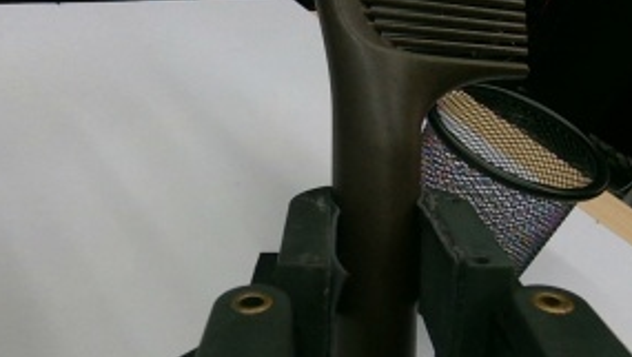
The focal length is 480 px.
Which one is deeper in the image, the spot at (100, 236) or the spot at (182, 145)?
The spot at (182, 145).

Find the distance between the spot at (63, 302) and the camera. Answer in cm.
21.1 cm.

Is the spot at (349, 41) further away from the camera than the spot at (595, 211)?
Nope.

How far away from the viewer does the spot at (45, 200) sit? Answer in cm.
25.2 cm.

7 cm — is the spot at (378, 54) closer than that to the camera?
Nope.

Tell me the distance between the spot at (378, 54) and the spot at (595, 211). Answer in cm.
38.7 cm.

